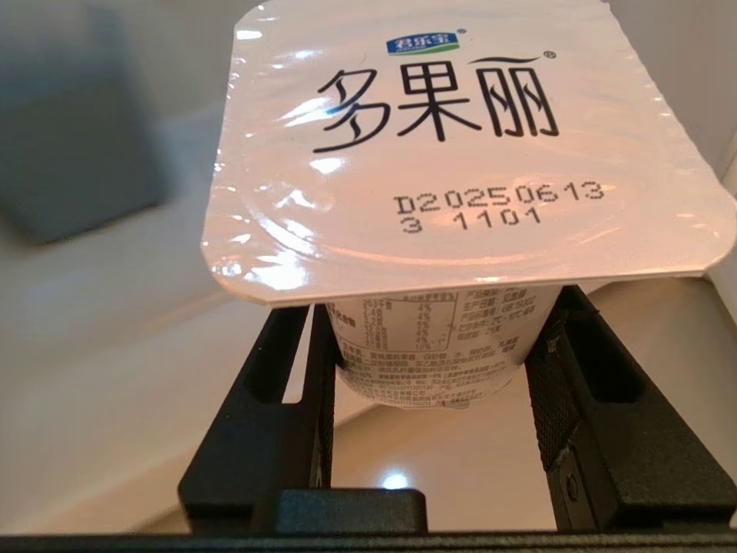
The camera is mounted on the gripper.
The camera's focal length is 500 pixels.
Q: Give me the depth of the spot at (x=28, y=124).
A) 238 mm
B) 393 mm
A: A) 238 mm
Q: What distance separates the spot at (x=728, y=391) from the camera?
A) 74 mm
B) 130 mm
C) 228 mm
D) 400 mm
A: C) 228 mm
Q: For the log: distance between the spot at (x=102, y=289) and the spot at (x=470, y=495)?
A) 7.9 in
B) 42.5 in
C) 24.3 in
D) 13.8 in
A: A) 7.9 in
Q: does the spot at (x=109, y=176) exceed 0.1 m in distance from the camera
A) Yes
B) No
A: A) Yes
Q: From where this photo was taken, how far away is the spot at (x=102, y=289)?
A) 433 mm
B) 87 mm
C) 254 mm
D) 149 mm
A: C) 254 mm
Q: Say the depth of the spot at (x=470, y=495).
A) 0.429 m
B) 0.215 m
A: B) 0.215 m
